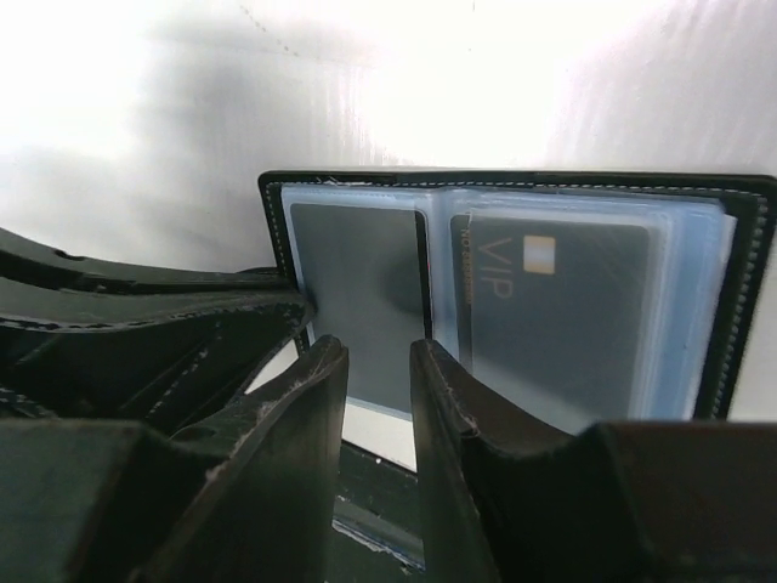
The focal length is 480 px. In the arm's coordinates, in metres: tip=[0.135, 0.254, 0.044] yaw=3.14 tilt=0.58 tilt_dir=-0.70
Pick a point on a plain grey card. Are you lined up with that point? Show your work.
Plain grey card: pixel (366, 282)
Where the gripper would land: (415, 304)
Gap right in the picture ≈ -0.020 m
Gap up in the picture ≈ 0.004 m
Picture right, in the arm's axes = (cos(yaw), sin(yaw)) = (cos(3.14), sin(3.14)) = (-1.000, 0.002)
Picture up, in the arm's axes = (-sin(yaw), cos(yaw)) = (-0.002, -1.000)
Move = gap right × picture right + gap up × picture up = -0.020 × (-1.000, 0.002) + 0.004 × (-0.002, -1.000) = (0.020, -0.004) m
New position = tip + move = (0.135, 0.254) + (0.020, -0.004) = (0.155, 0.250) m
Length of the move = √(0.020² + (-0.004)²) = 0.02040 m
Lined up (within 0.02 m)? 0.02040 ≥ 0.02, so no
